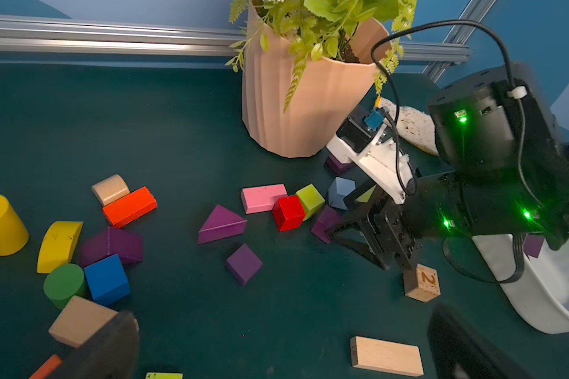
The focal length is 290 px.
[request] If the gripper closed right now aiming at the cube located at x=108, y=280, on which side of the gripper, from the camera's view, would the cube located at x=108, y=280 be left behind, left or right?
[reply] left
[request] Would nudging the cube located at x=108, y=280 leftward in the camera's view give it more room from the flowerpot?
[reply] yes
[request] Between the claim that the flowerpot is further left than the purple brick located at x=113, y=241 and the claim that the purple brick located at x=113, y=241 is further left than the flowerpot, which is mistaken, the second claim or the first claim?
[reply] the first claim
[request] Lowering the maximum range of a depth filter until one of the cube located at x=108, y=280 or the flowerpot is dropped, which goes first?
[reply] the flowerpot
